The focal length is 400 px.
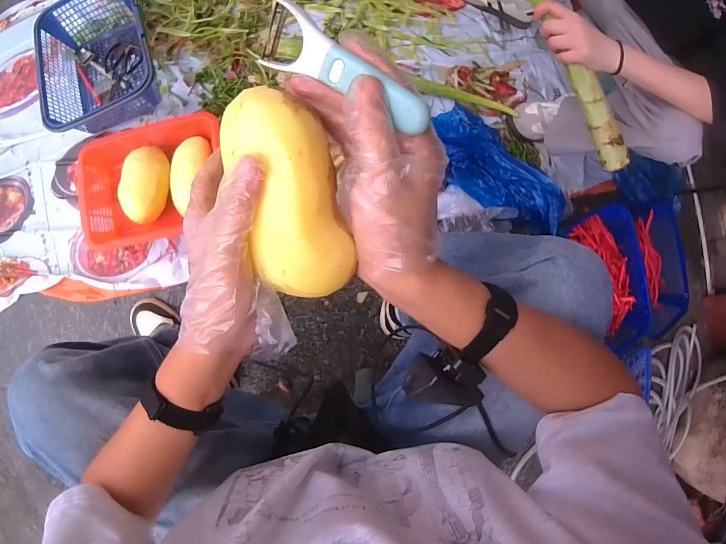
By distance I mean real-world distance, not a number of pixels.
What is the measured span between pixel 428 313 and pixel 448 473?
0.152 meters

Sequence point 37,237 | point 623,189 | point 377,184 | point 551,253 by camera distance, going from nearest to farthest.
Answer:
1. point 377,184
2. point 551,253
3. point 37,237
4. point 623,189

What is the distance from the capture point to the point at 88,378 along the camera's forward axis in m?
0.303

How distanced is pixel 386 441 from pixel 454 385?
218 millimetres

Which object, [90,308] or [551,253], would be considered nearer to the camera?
[551,253]

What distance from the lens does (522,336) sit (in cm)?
29.7

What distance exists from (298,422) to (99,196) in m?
0.592

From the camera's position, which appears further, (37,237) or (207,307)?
(37,237)

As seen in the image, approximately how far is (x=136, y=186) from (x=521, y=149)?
33.48 inches

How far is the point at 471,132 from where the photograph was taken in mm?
814

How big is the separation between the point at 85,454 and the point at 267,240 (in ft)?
0.919

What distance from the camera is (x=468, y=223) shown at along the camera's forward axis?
82.5cm

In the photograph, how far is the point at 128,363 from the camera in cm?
35.0

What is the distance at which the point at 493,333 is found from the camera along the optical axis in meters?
0.280

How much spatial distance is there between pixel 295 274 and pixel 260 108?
11.1 cm

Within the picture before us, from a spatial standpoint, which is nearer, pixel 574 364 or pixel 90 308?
pixel 574 364

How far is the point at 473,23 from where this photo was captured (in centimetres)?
85.6

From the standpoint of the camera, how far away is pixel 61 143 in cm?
66.7

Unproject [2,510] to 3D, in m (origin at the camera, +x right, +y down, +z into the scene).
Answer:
(-0.971, 0.680, 0.609)

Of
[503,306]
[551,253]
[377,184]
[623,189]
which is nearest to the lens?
[377,184]

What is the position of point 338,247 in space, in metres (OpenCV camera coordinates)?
(-0.016, -0.016, 0.263)

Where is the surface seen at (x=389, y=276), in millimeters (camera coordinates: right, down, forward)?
(17, 3, 253)

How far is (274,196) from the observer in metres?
0.242
